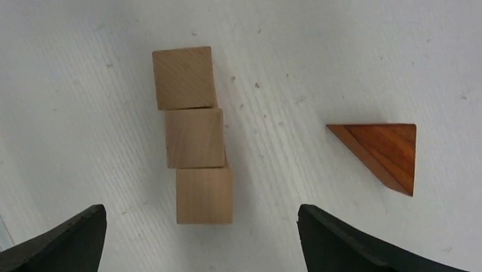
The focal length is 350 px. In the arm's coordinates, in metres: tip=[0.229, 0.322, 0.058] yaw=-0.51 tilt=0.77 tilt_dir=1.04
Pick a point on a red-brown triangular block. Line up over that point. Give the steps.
Red-brown triangular block: pixel (384, 147)
Where the gripper would land: (204, 191)
Error right in the picture ~ 0.101 m
Error up in the picture ~ 0.021 m
Picture right, in the arm's axes = (cos(yaw), sin(yaw)) = (cos(-0.51), sin(-0.51)) = (0.873, -0.488)
Picture up, in the arm's axes = (-sin(yaw), cos(yaw)) = (0.488, 0.873)
Move = error right * picture right + error up * picture up = 0.101 * (0.873, -0.488) + 0.021 * (0.488, 0.873) = (0.098, -0.031) m
Goal = tip + move = (0.229, 0.322) + (0.098, -0.031) = (0.327, 0.291) m
Length of the move = sqrt(0.098**2 + (-0.031)**2) = 0.103 m
Lined up before moving (within 0.02 m)? 0.103 >= 0.02, so no
